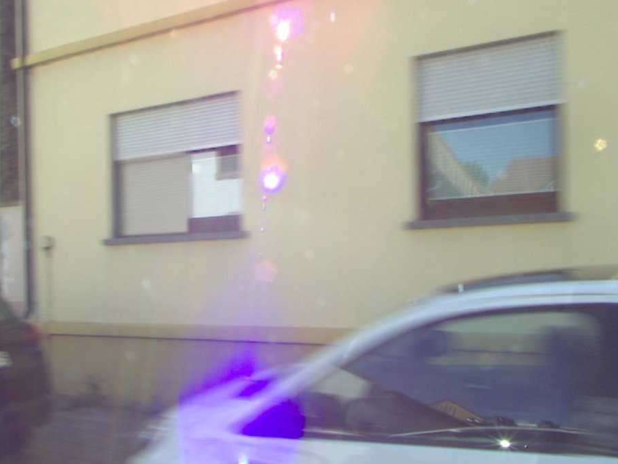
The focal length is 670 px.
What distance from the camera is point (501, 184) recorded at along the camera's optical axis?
5832 mm

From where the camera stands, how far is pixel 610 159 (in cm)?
528

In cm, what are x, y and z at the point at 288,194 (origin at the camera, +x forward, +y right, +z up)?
(649, -21, 34)

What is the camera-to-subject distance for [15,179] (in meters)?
8.73

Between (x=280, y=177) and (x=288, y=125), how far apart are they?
479 millimetres

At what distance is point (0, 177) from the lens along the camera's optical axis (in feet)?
27.9

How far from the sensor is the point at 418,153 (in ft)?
19.5

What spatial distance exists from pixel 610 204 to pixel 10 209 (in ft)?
22.4

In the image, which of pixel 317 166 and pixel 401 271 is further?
pixel 317 166

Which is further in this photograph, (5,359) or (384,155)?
(384,155)

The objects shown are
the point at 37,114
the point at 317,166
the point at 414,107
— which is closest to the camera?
the point at 414,107

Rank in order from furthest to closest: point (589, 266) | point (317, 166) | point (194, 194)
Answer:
point (194, 194) > point (317, 166) > point (589, 266)

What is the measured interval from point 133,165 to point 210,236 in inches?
66.7

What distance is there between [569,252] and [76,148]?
5382mm

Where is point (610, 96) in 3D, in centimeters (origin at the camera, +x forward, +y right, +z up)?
(529, 222, 95)

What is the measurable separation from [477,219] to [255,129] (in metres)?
2.30

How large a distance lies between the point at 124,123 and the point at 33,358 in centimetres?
355

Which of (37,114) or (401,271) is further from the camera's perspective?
(37,114)

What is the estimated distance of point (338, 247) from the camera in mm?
6229

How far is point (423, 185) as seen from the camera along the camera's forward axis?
5969mm

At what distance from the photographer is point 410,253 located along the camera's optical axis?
5.93 m

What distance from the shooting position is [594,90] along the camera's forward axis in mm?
5343

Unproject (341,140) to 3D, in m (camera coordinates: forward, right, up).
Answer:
(6.24, 0.29, 0.80)
